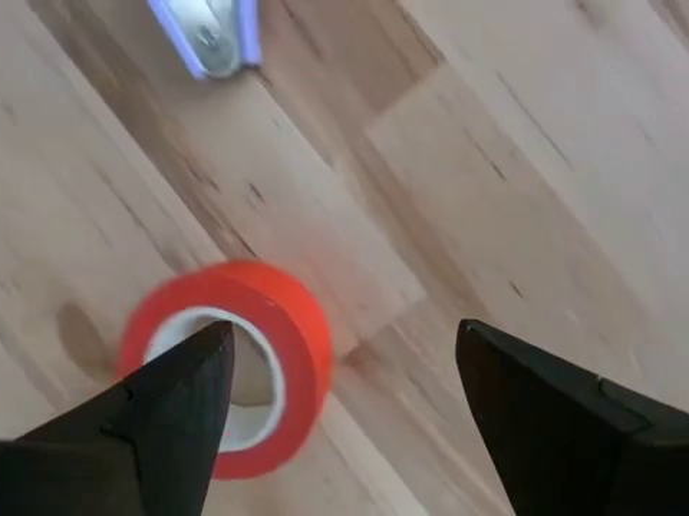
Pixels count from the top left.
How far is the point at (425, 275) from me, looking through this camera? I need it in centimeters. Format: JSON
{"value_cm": 14.3}
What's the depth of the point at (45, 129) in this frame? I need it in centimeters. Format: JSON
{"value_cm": 15.5}
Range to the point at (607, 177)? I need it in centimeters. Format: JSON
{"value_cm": 13.2}
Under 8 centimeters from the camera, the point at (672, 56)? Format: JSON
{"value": false}
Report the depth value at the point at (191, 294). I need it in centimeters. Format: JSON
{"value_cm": 12.6}
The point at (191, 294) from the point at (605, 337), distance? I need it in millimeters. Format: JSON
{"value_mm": 118}
